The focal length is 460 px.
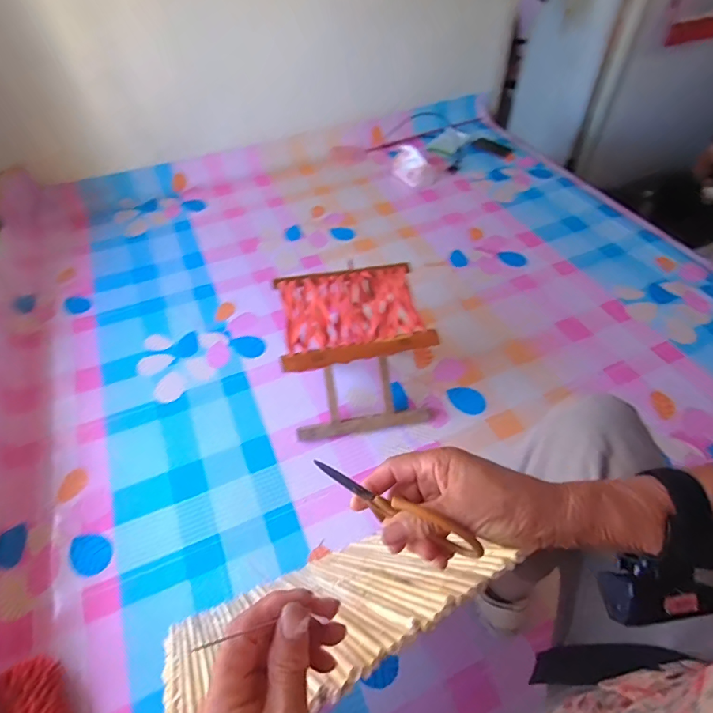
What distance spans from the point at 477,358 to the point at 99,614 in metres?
0.887

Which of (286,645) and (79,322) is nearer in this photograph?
(286,645)

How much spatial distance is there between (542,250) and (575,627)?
1056 mm

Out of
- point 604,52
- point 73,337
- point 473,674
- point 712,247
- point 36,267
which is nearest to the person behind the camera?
point 473,674

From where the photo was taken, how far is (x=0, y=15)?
3.651 ft

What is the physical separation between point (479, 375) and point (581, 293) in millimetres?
362

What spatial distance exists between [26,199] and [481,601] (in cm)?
151.0

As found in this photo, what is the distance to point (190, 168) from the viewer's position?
1605 mm

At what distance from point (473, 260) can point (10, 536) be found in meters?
1.212

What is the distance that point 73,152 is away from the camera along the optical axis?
1.378m

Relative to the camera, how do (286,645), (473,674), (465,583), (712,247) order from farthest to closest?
(712,247), (473,674), (465,583), (286,645)

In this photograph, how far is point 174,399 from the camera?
3.340ft

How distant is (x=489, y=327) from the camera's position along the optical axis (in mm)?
1130

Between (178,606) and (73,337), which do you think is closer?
(178,606)

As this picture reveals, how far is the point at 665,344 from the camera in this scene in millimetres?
1020

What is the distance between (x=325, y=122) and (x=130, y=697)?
5.884 ft

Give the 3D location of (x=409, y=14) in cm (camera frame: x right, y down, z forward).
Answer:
(18.6, -119.3, 159.5)

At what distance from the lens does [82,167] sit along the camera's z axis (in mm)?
1406

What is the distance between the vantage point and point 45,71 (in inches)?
48.71

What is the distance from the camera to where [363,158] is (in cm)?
162.2

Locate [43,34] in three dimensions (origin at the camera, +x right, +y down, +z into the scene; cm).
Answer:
(-81.6, -84.1, 119.3)

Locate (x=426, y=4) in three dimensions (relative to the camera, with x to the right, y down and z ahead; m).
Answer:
(0.241, -1.211, 1.572)

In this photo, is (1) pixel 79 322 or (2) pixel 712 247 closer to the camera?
(1) pixel 79 322
